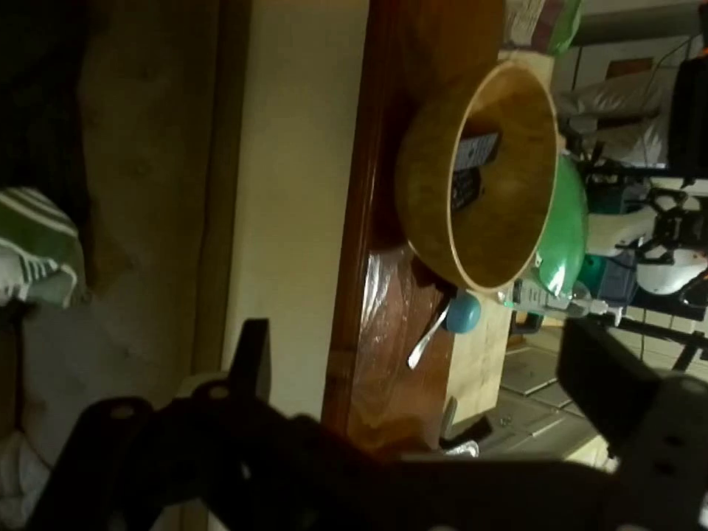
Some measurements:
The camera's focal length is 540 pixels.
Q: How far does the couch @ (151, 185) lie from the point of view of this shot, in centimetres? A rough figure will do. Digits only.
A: 87
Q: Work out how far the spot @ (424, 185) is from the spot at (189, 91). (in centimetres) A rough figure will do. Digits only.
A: 47
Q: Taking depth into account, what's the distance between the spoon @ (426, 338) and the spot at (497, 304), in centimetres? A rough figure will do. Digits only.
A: 58
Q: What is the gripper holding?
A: Nothing; it looks empty.
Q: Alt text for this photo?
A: A sideways view past a black gripper of a wooden bowl with remotes in it in a cluttered home.
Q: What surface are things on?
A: They are on a glossy reddish-brown wooden surface in a cluttered room.
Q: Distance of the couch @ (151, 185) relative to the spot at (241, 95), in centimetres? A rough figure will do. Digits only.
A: 23
